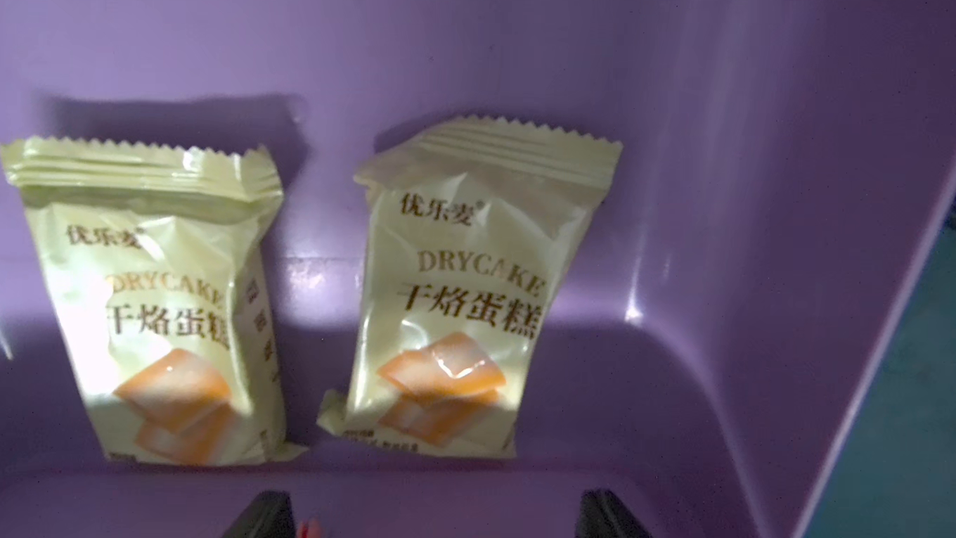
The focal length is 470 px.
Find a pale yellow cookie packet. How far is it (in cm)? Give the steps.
Location: (488, 193)
Edge pixels: (420, 452), (498, 119)
Size in the image = √((498 − 420)² + (452 − 119)²) = 342 px
Actual size ≈ 7.6 cm
Depth = focal length × actual size ÷ size in the image = 470 × 7.6 ÷ 342 = 10.4 cm
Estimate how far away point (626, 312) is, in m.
0.130
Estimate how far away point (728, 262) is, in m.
0.113
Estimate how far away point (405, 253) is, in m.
0.099
